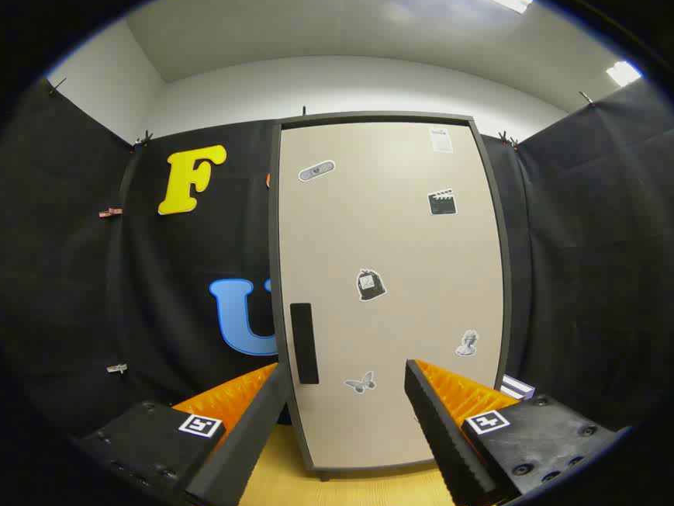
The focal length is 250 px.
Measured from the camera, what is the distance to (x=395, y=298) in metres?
0.375

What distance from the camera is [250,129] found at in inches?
33.75

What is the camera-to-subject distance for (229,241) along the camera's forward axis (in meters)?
0.787

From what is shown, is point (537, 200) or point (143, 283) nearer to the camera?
point (143, 283)

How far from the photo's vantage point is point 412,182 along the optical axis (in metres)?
0.391

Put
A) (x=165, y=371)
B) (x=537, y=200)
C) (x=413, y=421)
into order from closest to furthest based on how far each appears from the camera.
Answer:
1. (x=413, y=421)
2. (x=165, y=371)
3. (x=537, y=200)

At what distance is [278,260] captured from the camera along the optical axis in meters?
0.396

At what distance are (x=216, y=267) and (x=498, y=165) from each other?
4.300 ft

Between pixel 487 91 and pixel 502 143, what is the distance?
22.26 inches

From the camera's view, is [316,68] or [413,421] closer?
[413,421]

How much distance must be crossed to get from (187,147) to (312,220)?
0.830 meters

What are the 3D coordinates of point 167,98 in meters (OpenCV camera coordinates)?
(-0.917, -0.948, 0.868)

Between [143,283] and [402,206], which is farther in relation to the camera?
[143,283]

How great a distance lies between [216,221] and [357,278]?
0.624 m

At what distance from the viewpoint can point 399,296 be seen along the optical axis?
375mm

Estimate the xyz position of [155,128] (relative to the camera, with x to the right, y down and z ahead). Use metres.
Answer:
(-0.873, -0.683, 0.829)

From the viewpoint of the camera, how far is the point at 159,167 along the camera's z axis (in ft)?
2.571

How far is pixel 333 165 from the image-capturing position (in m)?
0.403

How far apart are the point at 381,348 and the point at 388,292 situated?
0.340 ft

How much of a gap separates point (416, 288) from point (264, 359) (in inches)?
23.86

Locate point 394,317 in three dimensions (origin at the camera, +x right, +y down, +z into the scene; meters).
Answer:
(0.088, 0.113, 0.373)

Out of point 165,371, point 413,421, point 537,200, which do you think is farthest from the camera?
point 537,200

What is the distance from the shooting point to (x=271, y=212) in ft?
1.325
